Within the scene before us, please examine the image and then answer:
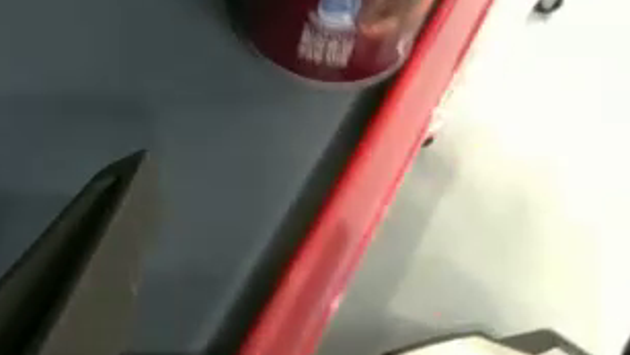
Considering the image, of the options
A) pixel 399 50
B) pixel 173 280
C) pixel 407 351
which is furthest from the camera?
pixel 407 351

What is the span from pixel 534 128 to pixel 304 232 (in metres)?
1.296

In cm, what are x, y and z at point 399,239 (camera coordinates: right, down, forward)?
(15.7, 11.5, 123.3)

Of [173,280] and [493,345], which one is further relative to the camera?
[493,345]

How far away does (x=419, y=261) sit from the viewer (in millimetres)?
1231

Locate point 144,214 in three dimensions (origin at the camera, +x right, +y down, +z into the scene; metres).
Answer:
(-0.029, 0.007, 0.120)

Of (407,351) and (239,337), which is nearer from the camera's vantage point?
(239,337)

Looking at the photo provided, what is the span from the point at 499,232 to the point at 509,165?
0.496ft

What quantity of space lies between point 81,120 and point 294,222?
0.229 feet

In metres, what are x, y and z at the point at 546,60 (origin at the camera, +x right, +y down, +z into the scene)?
(0.523, -0.262, 1.488)

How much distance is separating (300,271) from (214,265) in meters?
0.026

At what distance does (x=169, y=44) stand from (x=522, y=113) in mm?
1291

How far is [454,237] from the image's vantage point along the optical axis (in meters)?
1.269

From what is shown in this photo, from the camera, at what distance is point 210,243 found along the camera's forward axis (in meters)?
0.198

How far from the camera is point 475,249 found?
1.274 meters

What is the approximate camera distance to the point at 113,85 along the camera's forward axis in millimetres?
212

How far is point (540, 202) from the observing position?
1356 mm

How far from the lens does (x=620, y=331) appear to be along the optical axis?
4.324ft

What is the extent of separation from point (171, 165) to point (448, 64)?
0.124 m

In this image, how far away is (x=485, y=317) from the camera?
1242 millimetres

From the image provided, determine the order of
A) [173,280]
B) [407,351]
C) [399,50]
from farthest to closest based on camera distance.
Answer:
[407,351]
[399,50]
[173,280]

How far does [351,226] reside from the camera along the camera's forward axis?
0.737 ft
